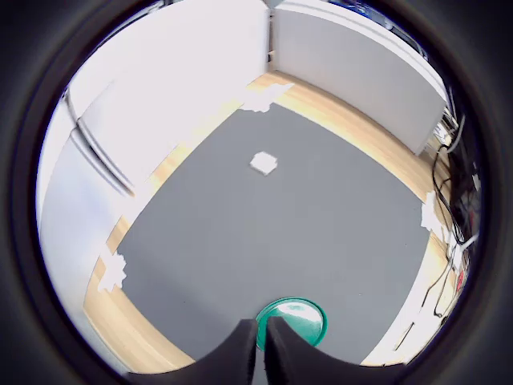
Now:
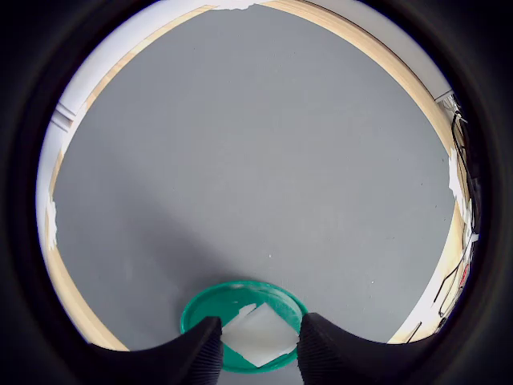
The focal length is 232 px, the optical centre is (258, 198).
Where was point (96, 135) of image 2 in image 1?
[179, 217]
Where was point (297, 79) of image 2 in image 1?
[310, 187]
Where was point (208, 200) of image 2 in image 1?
[269, 260]
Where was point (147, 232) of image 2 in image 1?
[234, 278]
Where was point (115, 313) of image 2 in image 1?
[195, 332]
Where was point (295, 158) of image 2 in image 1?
[310, 236]
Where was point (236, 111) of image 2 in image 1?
[279, 213]
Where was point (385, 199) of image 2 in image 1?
[361, 248]
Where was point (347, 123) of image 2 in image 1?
[338, 211]
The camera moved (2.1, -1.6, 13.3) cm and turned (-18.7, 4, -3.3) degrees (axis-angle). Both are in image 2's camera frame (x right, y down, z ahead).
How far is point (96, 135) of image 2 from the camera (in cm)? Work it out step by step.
Match in image 1: (179, 217)
Lens distortion: too large to triangulate
Depth ≈ 12.7 cm
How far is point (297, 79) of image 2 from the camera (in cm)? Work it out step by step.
Match in image 1: (310, 187)
Lens distortion: too large to triangulate
Depth ≈ 14.0 cm
